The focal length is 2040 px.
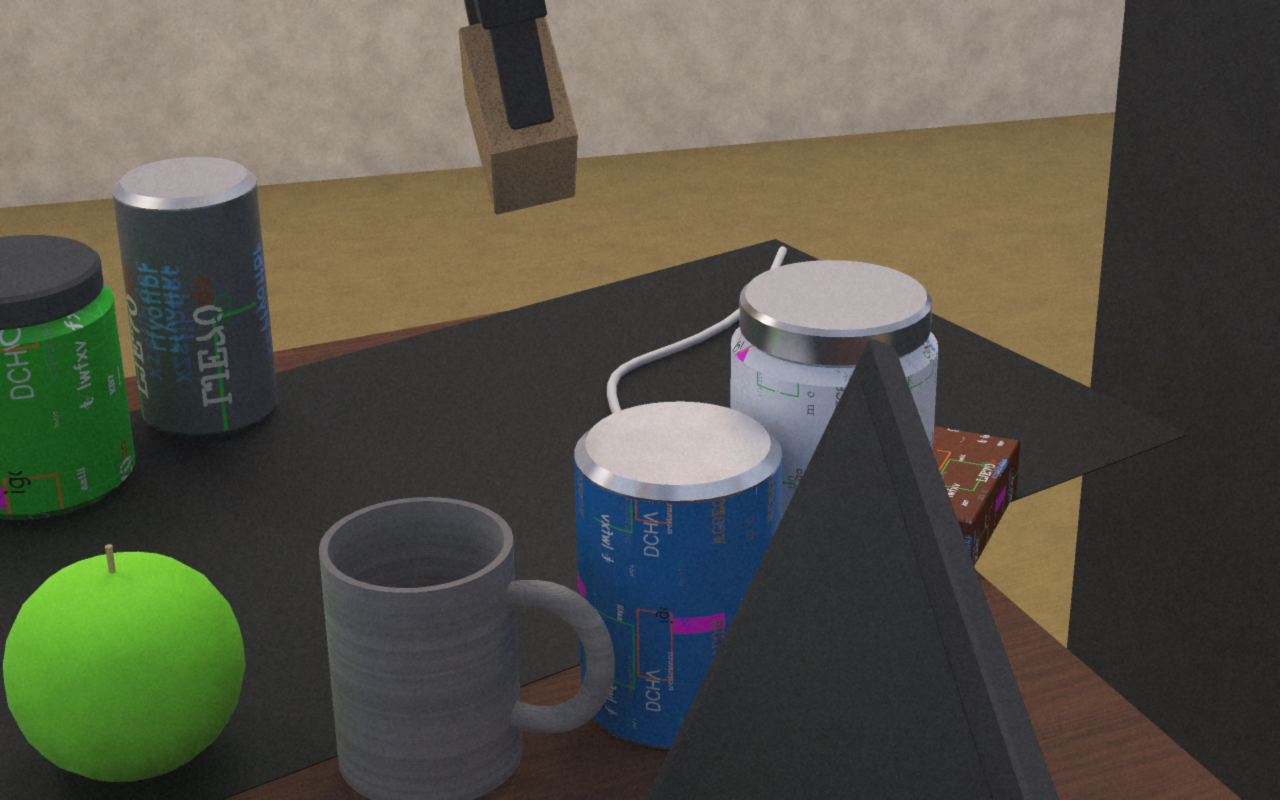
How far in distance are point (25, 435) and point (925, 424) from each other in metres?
0.394

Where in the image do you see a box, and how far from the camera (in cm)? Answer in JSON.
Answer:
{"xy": [522, 152], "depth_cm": 75.9}

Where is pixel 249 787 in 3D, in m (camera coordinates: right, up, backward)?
(-0.139, -0.138, -0.727)

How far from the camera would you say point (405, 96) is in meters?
3.716

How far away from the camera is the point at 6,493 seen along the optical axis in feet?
2.940

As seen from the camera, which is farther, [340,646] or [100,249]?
[100,249]

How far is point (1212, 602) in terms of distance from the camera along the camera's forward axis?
4.083 feet

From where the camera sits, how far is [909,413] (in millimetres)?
510

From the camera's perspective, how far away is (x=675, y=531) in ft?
2.297

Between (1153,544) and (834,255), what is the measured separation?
6.920 ft

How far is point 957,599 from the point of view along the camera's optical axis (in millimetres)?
428

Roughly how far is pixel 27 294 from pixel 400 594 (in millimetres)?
283

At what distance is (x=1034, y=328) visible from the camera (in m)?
3.093

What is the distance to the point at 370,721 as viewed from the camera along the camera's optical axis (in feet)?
2.311

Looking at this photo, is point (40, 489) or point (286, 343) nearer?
point (40, 489)

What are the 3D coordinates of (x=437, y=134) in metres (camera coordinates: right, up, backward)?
(-0.372, 0.488, -3.759)

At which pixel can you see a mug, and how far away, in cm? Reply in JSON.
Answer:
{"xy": [439, 650], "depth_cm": 68.9}

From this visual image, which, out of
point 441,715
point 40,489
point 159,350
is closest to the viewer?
point 441,715

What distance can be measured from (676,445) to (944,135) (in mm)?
3303
